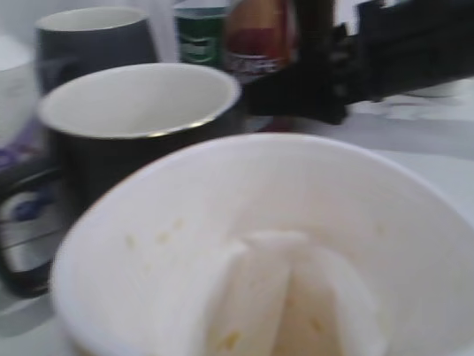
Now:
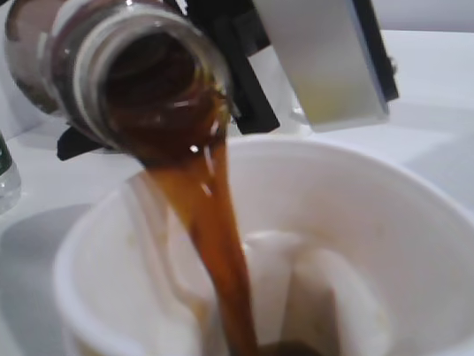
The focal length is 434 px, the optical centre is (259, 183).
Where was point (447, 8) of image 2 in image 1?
out of view
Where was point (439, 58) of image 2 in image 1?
out of view
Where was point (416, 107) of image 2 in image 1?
out of view
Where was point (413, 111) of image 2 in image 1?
out of view
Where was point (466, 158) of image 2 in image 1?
out of view
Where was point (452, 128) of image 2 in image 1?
out of view
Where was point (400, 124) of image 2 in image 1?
out of view
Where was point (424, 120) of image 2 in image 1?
out of view
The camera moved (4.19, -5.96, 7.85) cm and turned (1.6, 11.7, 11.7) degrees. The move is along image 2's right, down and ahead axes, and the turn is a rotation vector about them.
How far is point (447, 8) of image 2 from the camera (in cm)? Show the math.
Same point in image 1: out of view, so can't triangulate
Depth ≈ 62.6 cm
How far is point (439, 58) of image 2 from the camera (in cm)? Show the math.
Same point in image 1: out of view, so can't triangulate
Depth ≈ 46.8 cm
